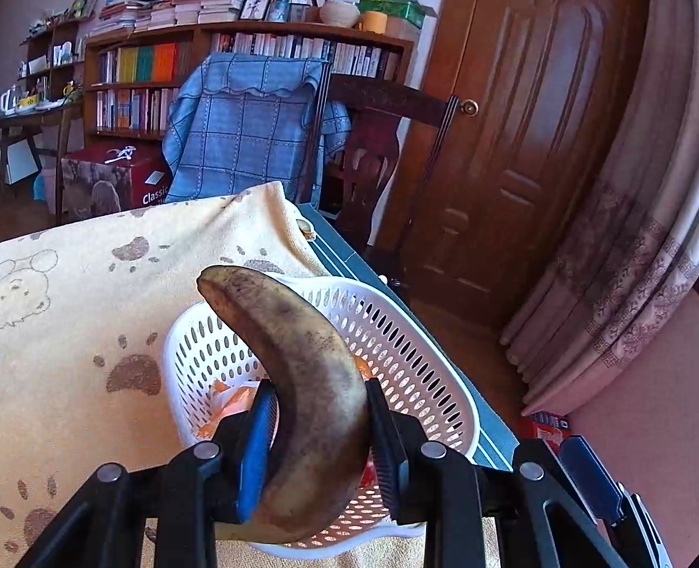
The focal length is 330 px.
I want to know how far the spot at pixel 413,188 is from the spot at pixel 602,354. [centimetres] 97.5
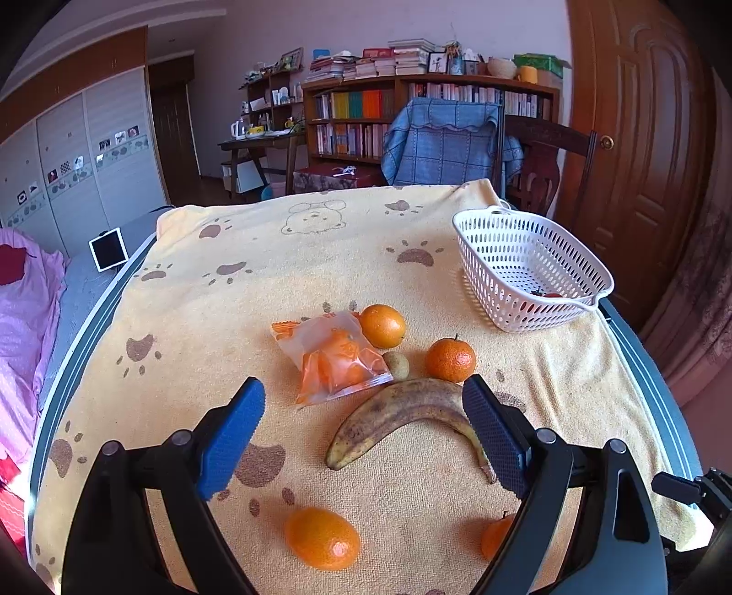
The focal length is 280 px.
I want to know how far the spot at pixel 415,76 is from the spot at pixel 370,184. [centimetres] 65.1
